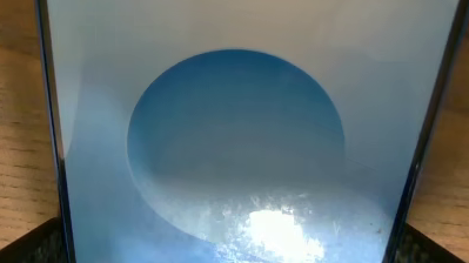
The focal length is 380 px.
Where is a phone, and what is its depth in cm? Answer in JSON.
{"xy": [253, 15], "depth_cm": 6.6}
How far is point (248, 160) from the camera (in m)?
0.076
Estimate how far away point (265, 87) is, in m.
0.071
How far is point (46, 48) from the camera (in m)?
0.071
